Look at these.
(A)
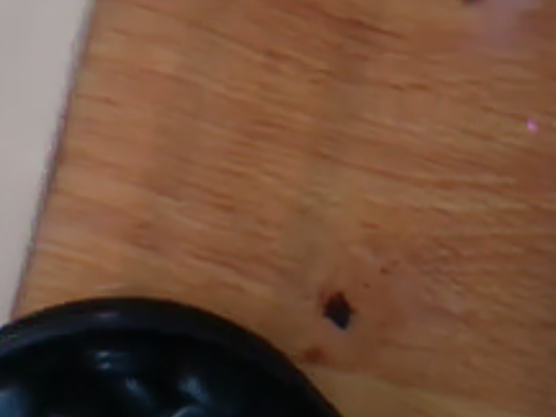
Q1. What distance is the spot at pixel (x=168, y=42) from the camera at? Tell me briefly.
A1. The spot at pixel (x=168, y=42) sits about 12.1 inches away.

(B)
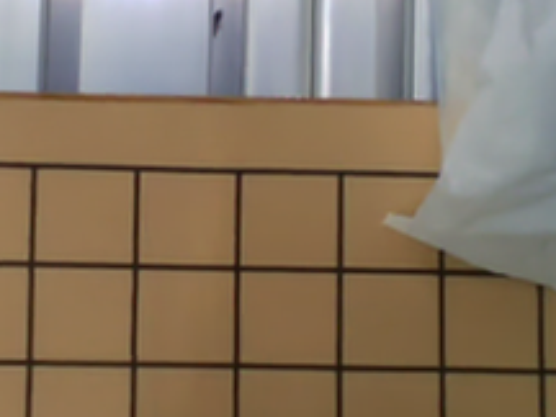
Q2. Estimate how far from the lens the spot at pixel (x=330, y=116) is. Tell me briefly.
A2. About 10.8 inches from the camera.

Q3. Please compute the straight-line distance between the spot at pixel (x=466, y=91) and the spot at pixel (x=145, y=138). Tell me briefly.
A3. About 2.9 inches apart.

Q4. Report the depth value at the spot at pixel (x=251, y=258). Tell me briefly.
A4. About 10.7 inches.

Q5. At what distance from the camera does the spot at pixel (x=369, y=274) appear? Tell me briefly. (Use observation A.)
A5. I'd say 12.5 inches.

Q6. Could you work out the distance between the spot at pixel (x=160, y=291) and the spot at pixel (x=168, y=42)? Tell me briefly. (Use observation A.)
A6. I'd say 2.6 inches.

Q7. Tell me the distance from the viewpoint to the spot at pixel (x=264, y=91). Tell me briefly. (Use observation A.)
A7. It's roughly 12.3 inches from the lens.

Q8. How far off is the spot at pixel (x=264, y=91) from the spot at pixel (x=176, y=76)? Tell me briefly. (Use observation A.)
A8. roughly 0.9 inches

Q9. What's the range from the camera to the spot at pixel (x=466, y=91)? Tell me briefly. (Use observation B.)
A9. Roughly 9.8 inches.

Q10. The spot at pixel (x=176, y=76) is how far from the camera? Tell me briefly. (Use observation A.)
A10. Around 12.1 inches.

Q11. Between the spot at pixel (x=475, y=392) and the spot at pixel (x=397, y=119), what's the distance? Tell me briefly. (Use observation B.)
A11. Approximately 2.6 inches.

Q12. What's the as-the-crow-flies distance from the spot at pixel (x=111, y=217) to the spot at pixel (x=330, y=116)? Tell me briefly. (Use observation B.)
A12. Straight line: 2.2 inches.

